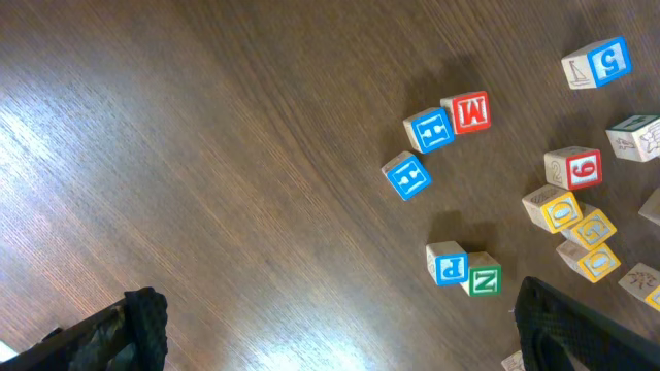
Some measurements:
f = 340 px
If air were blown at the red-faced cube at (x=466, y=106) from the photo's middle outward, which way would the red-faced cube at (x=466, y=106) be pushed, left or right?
right

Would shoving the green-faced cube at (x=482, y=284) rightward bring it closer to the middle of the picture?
no

